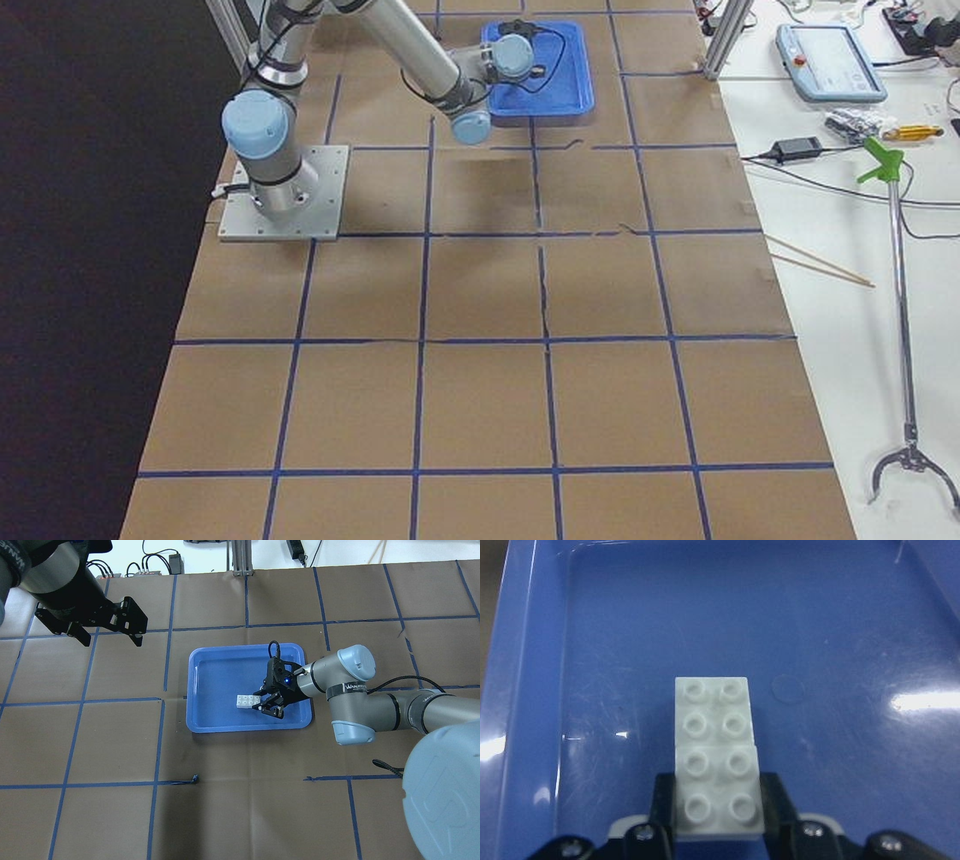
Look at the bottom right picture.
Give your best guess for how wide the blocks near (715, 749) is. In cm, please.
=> 3.2 centimeters.
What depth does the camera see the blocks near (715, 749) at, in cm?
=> 15.5 centimeters.
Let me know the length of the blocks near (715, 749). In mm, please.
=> 65 millimeters.
